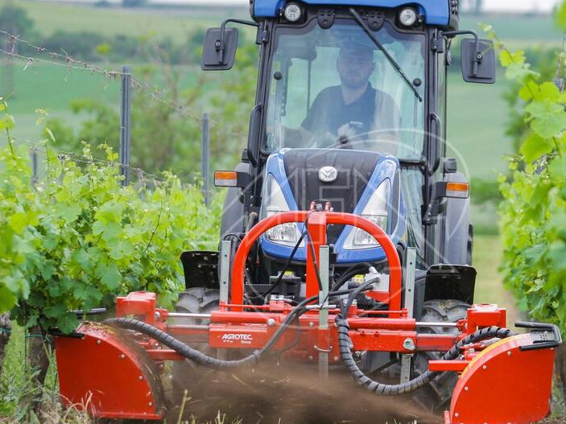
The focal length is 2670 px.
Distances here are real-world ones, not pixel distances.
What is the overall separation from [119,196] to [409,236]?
1981mm

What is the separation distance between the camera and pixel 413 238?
18250 mm

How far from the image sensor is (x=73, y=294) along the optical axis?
15518mm

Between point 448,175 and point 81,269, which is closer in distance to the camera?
point 81,269

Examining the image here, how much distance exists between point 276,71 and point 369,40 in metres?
0.67

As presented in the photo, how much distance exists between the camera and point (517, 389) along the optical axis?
1474 cm

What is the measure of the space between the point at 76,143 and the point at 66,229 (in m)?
52.6

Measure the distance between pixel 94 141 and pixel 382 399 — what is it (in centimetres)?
5224

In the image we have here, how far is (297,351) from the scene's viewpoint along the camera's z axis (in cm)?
1510

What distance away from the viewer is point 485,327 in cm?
1582

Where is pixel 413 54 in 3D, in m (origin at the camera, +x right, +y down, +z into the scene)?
(0.88, -1.06, 17.98)

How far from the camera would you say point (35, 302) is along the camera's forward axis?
15.2 metres

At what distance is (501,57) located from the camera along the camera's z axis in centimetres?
1336

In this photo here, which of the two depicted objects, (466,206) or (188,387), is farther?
(466,206)

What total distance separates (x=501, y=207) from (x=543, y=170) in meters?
7.82

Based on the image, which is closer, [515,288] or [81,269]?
[81,269]

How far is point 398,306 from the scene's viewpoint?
15898 mm

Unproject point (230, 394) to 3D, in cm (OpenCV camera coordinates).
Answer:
(-30, 106, 1552)

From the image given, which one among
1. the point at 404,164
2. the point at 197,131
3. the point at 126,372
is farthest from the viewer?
the point at 197,131

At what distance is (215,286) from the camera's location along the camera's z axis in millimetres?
18057

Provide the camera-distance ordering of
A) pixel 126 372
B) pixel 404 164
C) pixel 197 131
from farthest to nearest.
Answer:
pixel 197 131, pixel 404 164, pixel 126 372

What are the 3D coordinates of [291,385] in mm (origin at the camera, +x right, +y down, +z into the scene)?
(46, 993, 15235)

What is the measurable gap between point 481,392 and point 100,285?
2.81m
